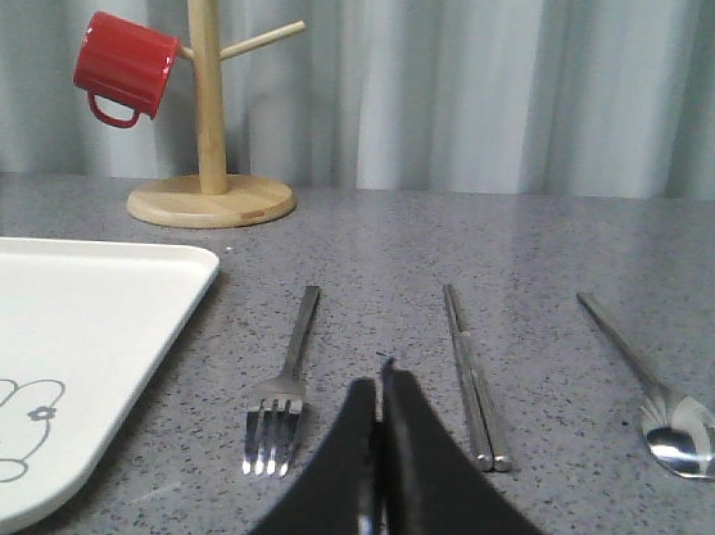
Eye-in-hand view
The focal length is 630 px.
Between the point at [197, 0] and the point at [379, 33], the one lying at greater depth is the point at [379, 33].
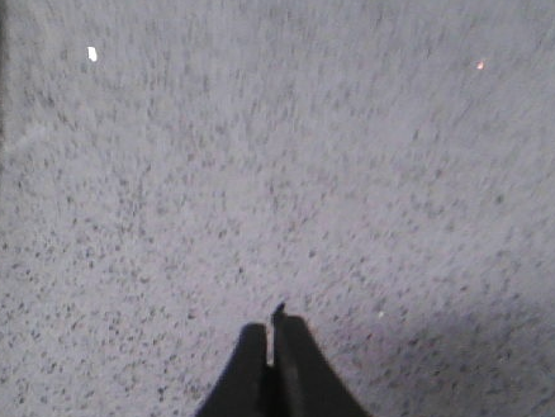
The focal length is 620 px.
Between the point at [491, 345] and the point at [254, 350], the one lying at greater depth is the point at [491, 345].
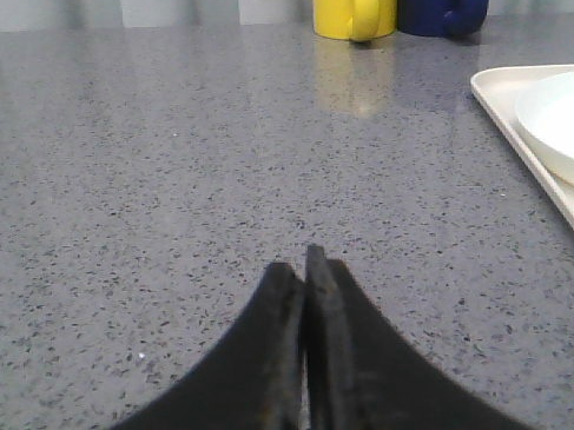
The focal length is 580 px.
Between the point at [532, 117] and the point at [274, 96], the one lying at greater depth is the point at [274, 96].
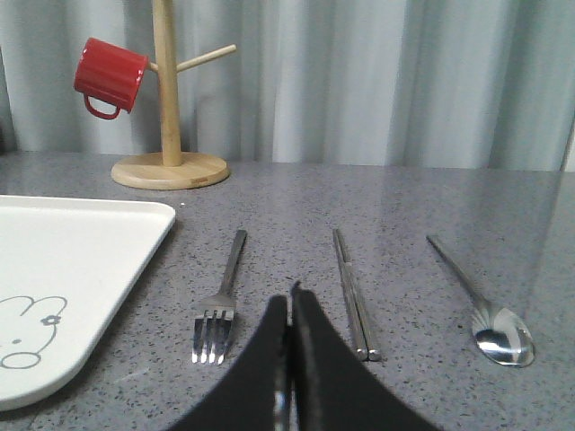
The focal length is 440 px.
Between the point at [349, 172] and the point at [288, 374], the one lying at greater depth is the point at [349, 172].
